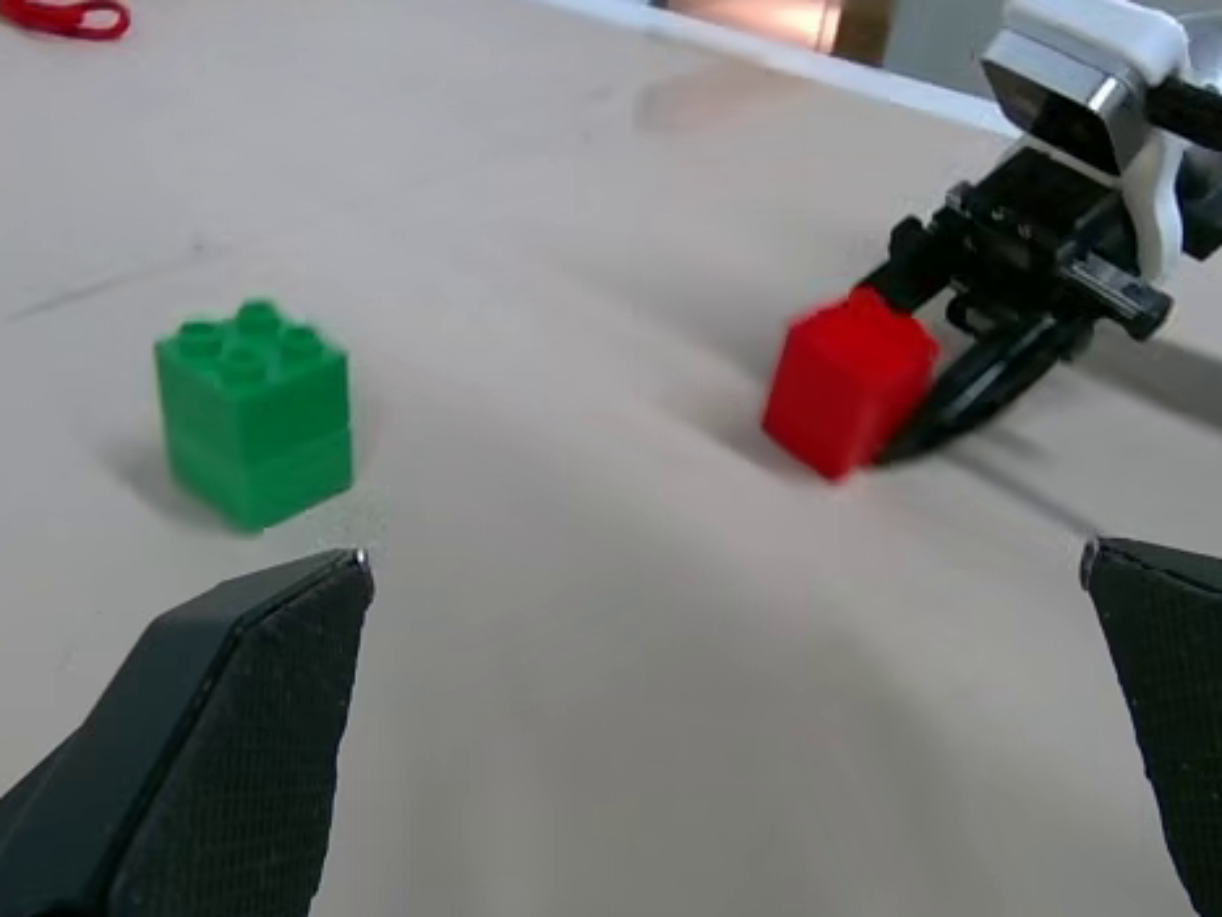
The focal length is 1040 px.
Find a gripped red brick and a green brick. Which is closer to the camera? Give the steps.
Gripped red brick: pixel (849, 382), depth ≈ 27.3 cm
Green brick: pixel (254, 411), depth ≈ 22.3 cm
Depths: 22.3 < 27.3
Closer: green brick
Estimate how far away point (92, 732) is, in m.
0.066
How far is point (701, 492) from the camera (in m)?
0.280
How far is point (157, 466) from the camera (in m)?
0.254
